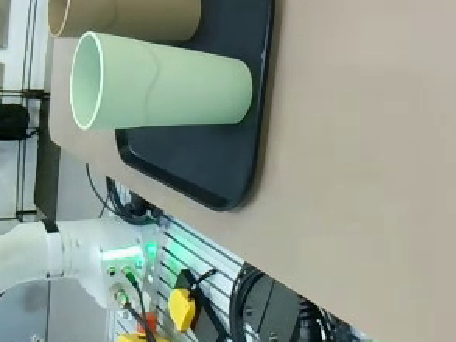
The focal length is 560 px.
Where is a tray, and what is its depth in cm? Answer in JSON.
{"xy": [207, 164], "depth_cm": 61.1}
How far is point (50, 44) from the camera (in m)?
4.328
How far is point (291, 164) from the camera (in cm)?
49.0
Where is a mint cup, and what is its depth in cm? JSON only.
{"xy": [131, 83], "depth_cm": 46.0}
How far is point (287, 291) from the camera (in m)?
0.701
